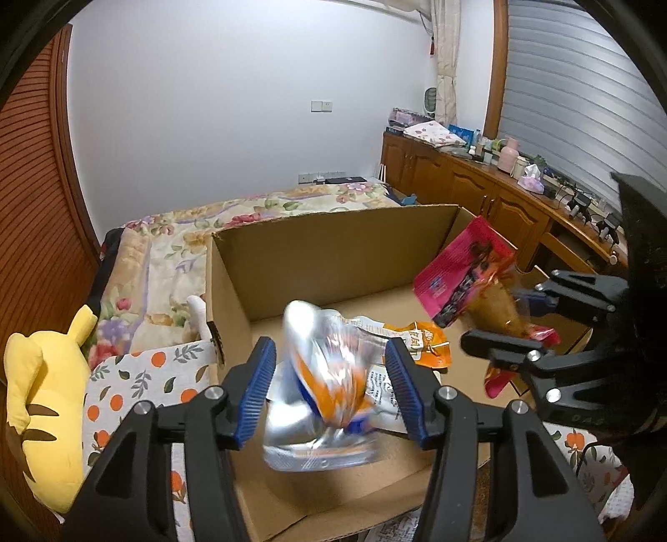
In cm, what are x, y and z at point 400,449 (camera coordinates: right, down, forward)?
(6.1, 15.3, 18.4)

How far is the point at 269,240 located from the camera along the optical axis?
0.238m

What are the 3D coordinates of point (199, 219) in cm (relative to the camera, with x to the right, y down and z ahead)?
(-58.9, -25.7, 101.8)

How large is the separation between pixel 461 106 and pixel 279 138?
1448 mm

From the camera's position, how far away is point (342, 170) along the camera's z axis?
6.716ft

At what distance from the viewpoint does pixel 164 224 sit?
3.046 feet

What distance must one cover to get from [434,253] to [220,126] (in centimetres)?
174.1

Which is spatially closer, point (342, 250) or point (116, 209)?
point (342, 250)

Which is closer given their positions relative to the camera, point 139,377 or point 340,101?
point 139,377

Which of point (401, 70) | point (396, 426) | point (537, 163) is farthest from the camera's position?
point (401, 70)

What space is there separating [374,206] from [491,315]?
3.738 feet

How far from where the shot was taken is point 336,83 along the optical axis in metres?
1.521

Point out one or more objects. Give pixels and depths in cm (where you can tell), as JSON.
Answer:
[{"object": "orange pouch", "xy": [430, 342], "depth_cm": 26.0}, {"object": "blurred silver-and-orange packet", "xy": [321, 388], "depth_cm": 10.3}, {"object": "yellow plush toy", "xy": [46, 400]}, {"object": "open cardboard box", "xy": [334, 250], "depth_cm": 27.3}, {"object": "pink-edged packet", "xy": [463, 279], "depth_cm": 15.7}]

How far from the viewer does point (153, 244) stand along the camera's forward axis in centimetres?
81.8

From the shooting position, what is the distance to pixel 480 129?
143.1 centimetres

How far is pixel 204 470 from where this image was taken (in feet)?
0.139

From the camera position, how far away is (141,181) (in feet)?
4.533

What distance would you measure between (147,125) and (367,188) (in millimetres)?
1545
